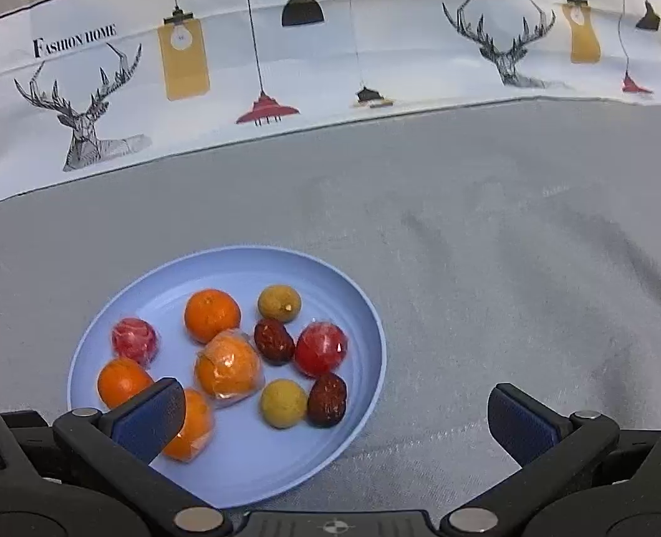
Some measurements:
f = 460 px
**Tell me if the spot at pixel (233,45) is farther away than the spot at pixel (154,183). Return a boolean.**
true

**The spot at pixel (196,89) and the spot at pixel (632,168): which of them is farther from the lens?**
The spot at pixel (196,89), I'd say.

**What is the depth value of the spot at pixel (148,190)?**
Somewhere near 458 millimetres.

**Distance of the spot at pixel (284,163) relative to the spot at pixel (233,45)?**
Straight line: 228 millimetres.

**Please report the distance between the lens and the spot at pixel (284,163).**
Roughly 473 millimetres from the viewpoint.

